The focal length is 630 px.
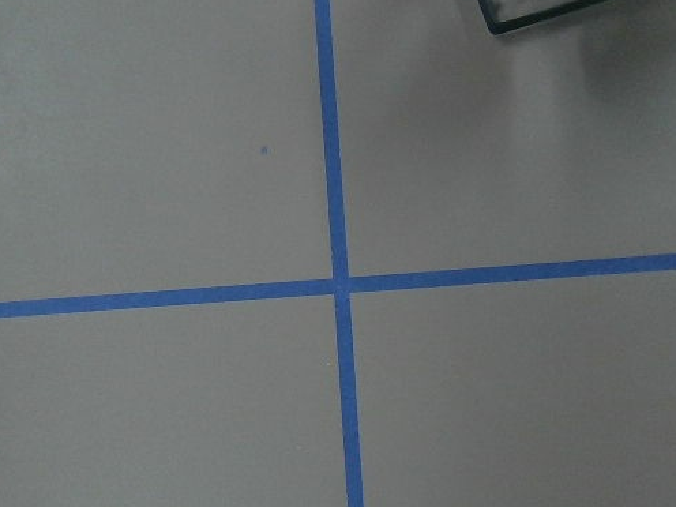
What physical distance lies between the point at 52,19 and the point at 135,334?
0.726 feet

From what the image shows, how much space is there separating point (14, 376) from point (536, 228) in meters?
0.35

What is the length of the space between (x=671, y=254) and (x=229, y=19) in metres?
0.32

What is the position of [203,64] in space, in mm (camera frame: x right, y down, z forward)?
(-89, -125, 424)

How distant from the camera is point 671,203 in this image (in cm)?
40.6

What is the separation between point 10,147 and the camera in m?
0.42

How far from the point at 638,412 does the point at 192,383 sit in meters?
0.28

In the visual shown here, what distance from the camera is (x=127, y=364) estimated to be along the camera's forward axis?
40.3cm

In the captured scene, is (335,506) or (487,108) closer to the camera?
(335,506)

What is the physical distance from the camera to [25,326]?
0.41 metres

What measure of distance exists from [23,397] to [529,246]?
0.34 meters

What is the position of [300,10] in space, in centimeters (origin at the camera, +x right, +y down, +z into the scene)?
(-2.5, -16.1, 42.6)

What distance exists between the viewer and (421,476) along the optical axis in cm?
39.1

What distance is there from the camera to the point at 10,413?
0.40 metres

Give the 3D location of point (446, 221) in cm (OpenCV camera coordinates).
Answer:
(6.9, -2.0, 40.8)

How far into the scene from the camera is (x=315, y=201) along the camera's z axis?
0.41 m

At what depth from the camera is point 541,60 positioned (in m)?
0.42

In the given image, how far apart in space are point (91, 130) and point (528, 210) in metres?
0.29

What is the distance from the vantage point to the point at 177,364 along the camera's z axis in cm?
40.2

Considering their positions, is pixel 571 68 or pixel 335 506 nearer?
pixel 335 506
